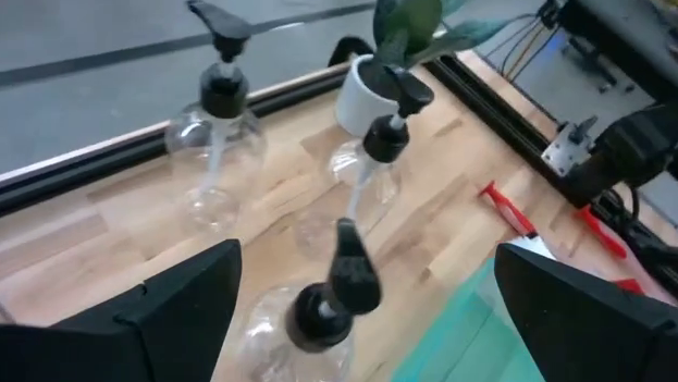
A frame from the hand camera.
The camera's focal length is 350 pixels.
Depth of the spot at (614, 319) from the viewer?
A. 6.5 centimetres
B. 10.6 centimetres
A. 6.5 centimetres
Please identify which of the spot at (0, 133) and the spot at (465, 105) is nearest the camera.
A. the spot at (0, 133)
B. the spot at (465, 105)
B. the spot at (465, 105)
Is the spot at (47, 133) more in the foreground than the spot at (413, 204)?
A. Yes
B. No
B. No
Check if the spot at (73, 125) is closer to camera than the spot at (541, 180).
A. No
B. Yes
A. No
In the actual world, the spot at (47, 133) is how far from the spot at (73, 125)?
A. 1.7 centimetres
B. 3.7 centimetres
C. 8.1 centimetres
C. 8.1 centimetres
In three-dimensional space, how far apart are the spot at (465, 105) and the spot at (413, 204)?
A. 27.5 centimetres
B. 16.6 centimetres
A. 27.5 centimetres
